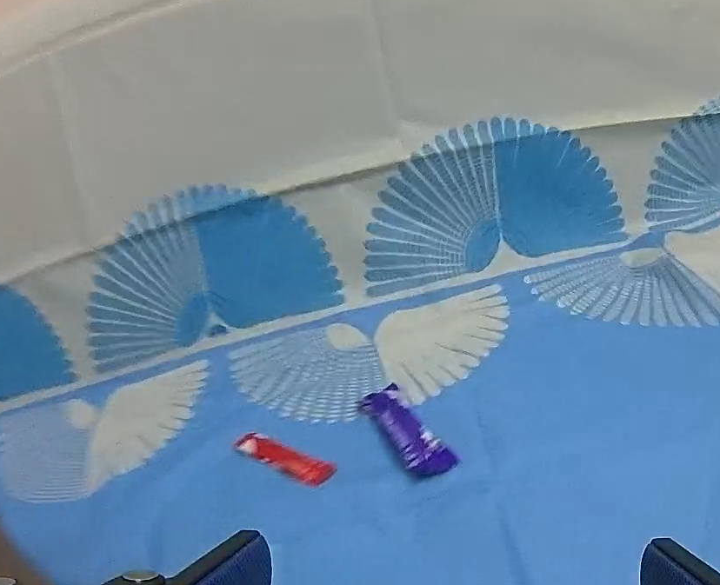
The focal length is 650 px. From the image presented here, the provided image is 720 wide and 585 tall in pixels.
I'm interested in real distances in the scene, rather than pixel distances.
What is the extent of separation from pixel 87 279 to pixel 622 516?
54.9 centimetres

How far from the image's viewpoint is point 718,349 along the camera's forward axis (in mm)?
453

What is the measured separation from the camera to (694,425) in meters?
0.393

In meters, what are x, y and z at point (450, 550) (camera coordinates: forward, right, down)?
(0.369, 0.053, 0.156)

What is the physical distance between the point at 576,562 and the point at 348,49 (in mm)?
494

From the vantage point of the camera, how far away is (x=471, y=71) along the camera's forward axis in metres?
0.608

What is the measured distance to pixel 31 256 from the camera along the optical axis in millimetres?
629

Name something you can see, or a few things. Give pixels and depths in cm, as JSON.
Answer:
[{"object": "purple-wrapped bar", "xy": [408, 435], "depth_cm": 44.3}, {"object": "slim red snack bar", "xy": [286, 460], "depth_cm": 49.1}]

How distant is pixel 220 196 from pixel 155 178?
7.0 cm

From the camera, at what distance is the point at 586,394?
45.8 centimetres

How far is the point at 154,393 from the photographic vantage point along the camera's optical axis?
0.633 m

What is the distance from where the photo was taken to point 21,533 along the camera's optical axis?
0.515 m

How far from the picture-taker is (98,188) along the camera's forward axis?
2.032 ft

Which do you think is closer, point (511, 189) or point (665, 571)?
point (665, 571)

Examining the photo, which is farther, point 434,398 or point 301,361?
point 301,361

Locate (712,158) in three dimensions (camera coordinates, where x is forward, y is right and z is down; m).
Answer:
(0.618, 0.371, -0.157)

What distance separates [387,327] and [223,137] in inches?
9.68

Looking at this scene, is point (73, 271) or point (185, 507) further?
point (73, 271)
